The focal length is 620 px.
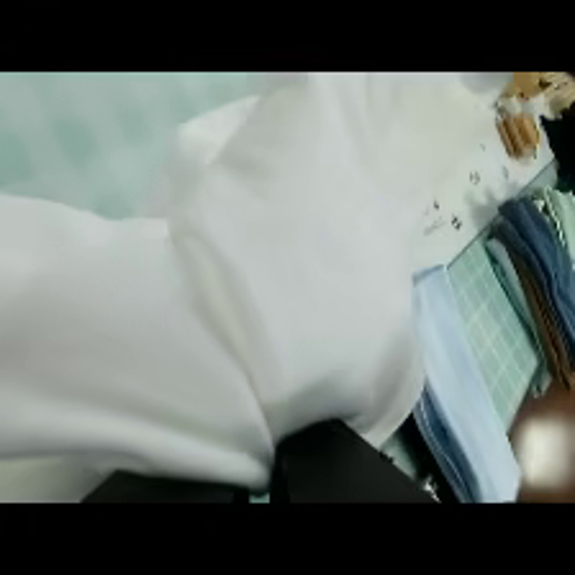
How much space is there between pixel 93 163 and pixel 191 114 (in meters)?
0.160

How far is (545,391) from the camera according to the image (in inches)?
43.33

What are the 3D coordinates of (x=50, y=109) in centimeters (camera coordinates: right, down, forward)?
(-20.5, -17.8, 58.0)

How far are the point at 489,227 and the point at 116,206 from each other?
2.592 feet

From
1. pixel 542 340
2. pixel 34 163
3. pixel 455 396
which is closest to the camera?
pixel 34 163

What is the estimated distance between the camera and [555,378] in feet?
3.750

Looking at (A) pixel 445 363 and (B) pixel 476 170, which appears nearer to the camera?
(A) pixel 445 363

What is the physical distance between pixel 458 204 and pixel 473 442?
46.7cm

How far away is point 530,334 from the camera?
113.8 cm

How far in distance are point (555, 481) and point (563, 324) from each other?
283 mm

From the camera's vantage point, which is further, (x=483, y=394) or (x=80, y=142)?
(x=483, y=394)

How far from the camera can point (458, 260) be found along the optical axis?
40.97 inches

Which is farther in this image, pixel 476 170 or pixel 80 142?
pixel 476 170

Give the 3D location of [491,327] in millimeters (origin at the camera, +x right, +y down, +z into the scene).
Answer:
(379, 50, 1045)

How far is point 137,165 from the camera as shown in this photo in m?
0.642

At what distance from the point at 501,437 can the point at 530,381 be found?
25.7 cm

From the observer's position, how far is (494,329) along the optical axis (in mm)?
1050

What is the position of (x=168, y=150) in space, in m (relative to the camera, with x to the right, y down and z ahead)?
(-0.109, -0.162, 0.676)

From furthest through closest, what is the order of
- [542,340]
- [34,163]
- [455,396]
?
[542,340] > [455,396] > [34,163]

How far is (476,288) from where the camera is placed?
105.2cm

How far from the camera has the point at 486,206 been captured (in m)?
1.184

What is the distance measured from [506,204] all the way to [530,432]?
0.433 metres

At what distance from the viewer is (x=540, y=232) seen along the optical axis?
1.145 m
